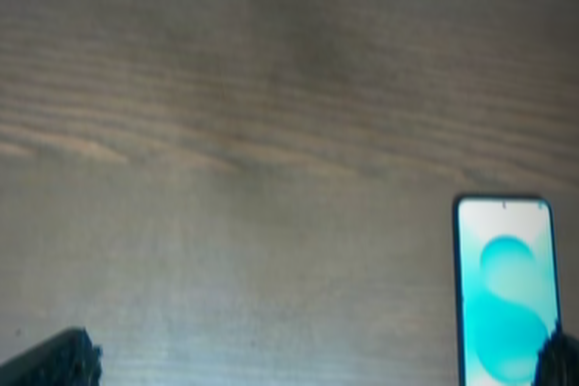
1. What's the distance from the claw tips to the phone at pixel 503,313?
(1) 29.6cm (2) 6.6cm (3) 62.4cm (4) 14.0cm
(1) 29.6cm
